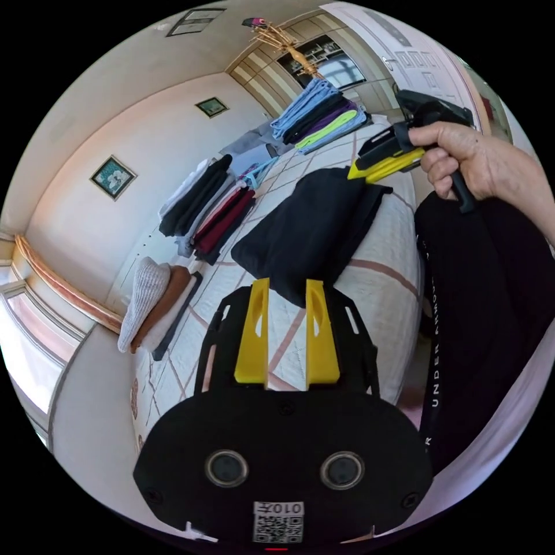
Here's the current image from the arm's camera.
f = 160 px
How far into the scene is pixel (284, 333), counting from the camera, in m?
Depth: 0.26 meters.

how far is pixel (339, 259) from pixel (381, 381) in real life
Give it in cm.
That's roughly 20 centimeters.

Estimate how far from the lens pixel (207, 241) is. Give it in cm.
Roughly 66 centimeters from the viewpoint.

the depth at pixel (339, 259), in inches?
About 10 inches from the camera.

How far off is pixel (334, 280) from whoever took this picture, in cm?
It's 25 centimeters away.

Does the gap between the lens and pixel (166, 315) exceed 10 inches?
yes

